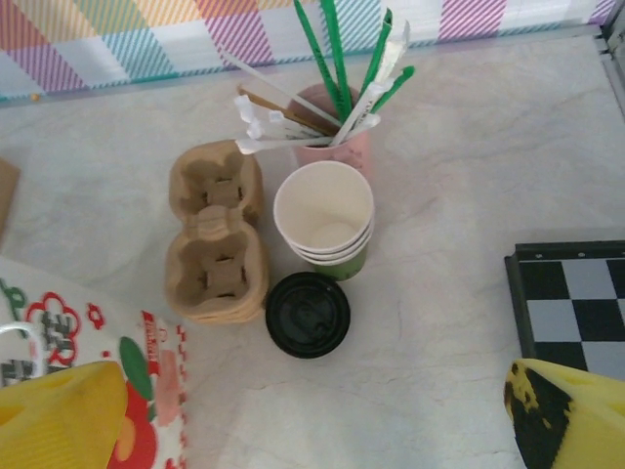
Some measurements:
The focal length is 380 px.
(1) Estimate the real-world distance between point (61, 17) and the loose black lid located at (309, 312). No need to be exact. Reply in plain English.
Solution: That's roughly 0.58 m.
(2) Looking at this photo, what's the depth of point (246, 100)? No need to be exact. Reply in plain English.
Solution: Looks like 0.34 m.
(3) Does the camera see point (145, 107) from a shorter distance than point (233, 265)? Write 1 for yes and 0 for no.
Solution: 0
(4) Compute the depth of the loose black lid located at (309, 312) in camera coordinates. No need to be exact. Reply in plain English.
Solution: 0.42 m from the camera.
